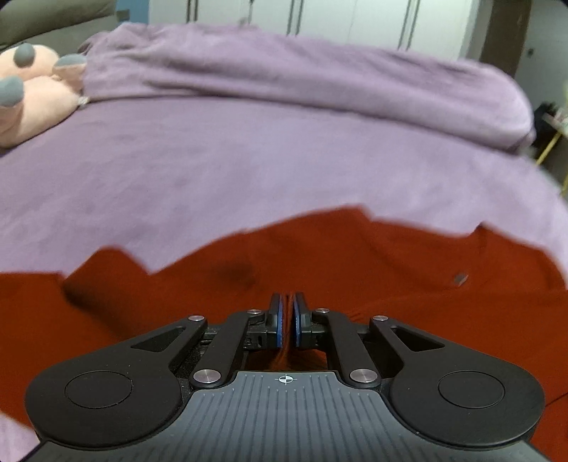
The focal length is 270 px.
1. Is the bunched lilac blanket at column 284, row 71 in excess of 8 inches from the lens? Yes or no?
yes
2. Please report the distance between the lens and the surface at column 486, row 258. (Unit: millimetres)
It's 224 millimetres away.
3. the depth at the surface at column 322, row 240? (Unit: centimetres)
It's about 22.1 centimetres away.
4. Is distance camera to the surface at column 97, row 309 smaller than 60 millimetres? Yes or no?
no
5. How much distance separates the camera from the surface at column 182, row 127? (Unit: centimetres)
It's roughly 38.3 centimetres from the lens.
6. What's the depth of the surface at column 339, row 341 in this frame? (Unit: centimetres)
It's roughly 7.8 centimetres from the lens.
